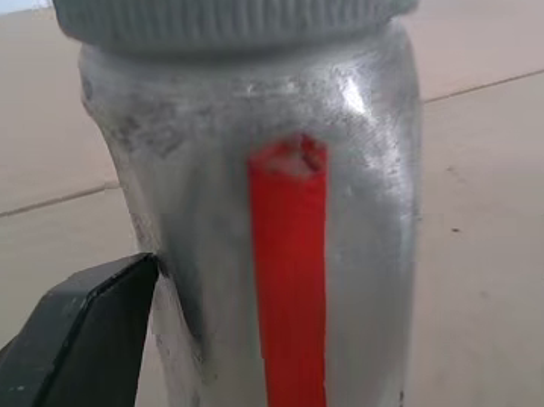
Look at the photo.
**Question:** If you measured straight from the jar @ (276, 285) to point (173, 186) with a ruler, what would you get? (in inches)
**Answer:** About 0.8 in

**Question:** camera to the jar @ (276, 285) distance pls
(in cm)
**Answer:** About 8.4 cm

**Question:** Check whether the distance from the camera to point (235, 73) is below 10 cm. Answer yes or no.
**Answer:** Yes

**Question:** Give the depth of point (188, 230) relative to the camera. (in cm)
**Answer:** About 8.3 cm

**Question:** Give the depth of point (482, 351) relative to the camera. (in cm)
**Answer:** About 14.5 cm

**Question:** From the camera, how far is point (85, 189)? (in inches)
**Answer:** About 9.5 in

